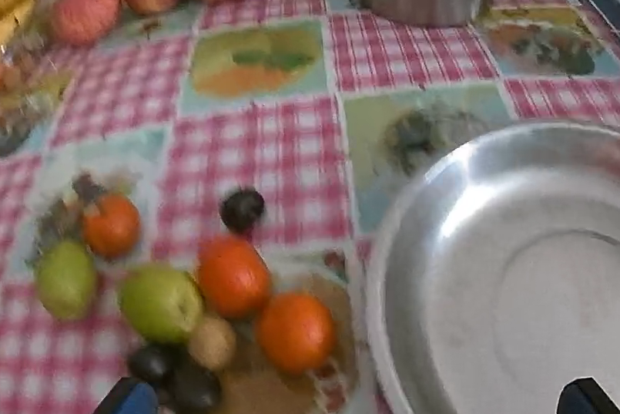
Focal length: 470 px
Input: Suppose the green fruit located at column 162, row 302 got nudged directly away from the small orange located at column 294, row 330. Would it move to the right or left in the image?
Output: left
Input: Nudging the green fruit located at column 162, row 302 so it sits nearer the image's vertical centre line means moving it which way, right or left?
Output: right
